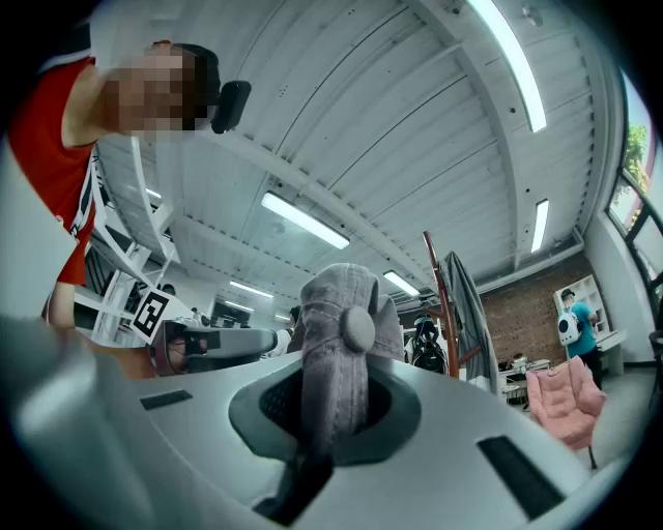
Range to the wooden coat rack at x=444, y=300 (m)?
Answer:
0.494 meters.
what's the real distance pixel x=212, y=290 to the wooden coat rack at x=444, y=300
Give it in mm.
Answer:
6397 millimeters.
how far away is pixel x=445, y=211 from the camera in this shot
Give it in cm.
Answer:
177.2 centimeters.
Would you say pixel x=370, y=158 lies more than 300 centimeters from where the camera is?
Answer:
Nope.
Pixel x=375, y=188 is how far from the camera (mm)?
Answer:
1684 millimeters.
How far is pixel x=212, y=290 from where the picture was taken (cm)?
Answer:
477.6 centimeters.
